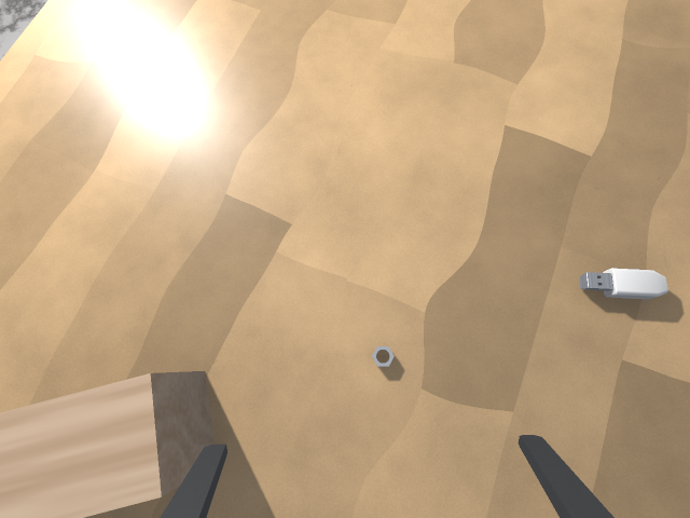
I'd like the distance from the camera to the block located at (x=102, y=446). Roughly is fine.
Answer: About 14 centimetres.
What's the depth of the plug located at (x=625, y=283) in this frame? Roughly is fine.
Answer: About 18 centimetres.
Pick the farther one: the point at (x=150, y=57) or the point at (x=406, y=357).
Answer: The point at (x=150, y=57).
